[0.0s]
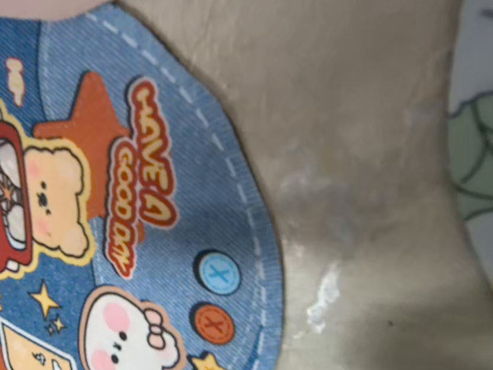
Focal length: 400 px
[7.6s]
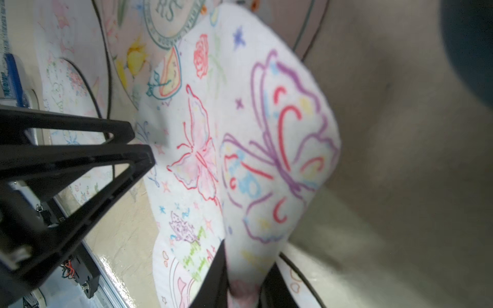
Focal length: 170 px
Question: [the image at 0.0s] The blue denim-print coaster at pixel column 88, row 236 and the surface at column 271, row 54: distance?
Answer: Close to 8.3 centimeters.

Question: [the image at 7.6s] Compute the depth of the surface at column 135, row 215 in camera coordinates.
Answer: 18.6 centimeters or so.

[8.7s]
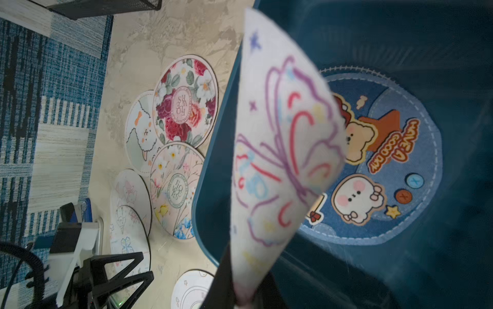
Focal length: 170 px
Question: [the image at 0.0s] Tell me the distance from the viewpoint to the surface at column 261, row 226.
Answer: Depth: 11.4 centimeters.

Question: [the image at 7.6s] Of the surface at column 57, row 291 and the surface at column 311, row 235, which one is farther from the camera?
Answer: The surface at column 57, row 291 is the farther one.

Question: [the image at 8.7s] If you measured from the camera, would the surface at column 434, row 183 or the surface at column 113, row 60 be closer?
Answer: The surface at column 434, row 183 is closer.

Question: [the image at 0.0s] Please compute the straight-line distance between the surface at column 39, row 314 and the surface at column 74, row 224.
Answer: approx 5.1 centimeters

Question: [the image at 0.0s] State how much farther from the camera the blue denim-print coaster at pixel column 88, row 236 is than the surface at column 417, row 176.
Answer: Around 3.3 centimeters deeper.

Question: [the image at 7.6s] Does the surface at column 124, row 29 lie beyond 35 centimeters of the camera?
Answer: no

